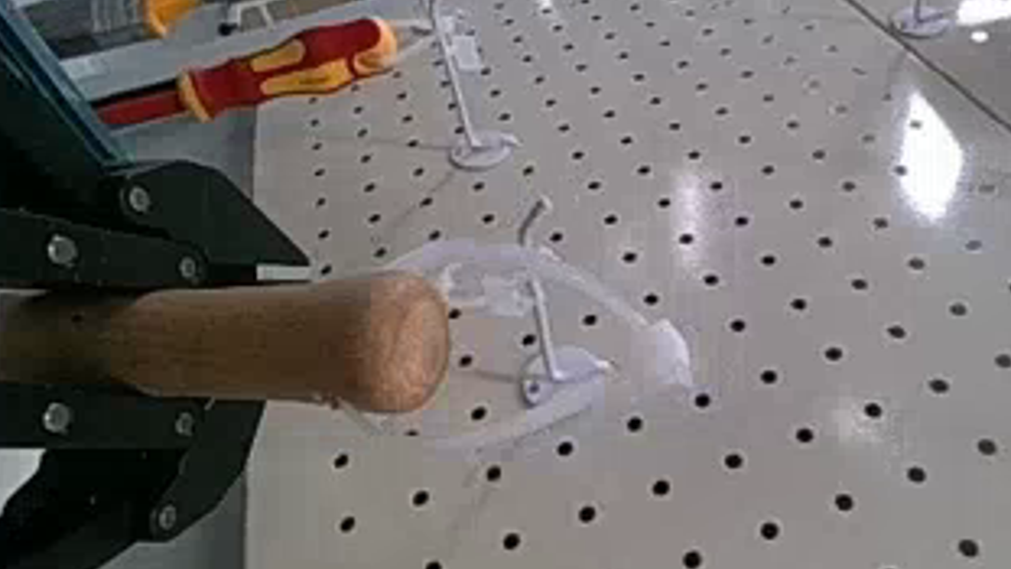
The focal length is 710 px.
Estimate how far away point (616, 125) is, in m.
0.406
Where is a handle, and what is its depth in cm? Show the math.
Pixel: (329, 53)
Opposite edges: (186, 105), (393, 36)
Apparent size = √((393 − 186)² + (105 − 36)²) = 218 px
True size ≈ 10.1 cm
Distance = focal length × true size ÷ apparent size = 710 × 10.1 ÷ 218 = 32.9 cm
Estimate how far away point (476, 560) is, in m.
0.250
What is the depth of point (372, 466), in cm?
28.1
